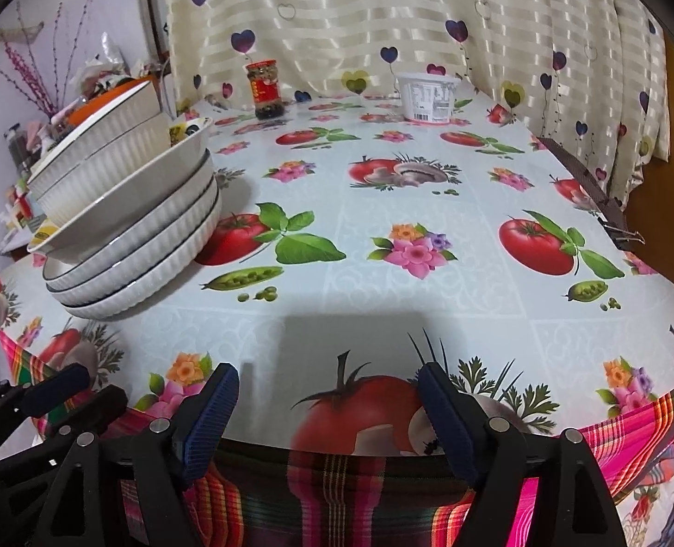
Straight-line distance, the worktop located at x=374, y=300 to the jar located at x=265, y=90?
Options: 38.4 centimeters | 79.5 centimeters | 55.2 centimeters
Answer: 55.2 centimeters
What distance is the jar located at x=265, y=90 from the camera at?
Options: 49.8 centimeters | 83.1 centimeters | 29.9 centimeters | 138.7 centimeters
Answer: 49.8 centimeters
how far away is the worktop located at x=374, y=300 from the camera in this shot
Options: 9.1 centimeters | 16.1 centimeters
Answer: 16.1 centimeters
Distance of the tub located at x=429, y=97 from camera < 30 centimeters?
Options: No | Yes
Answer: No
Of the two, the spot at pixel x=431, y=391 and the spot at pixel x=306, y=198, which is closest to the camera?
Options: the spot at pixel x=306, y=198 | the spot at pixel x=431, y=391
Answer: the spot at pixel x=431, y=391
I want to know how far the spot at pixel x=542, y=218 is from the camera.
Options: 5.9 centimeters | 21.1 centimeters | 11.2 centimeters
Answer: 21.1 centimeters
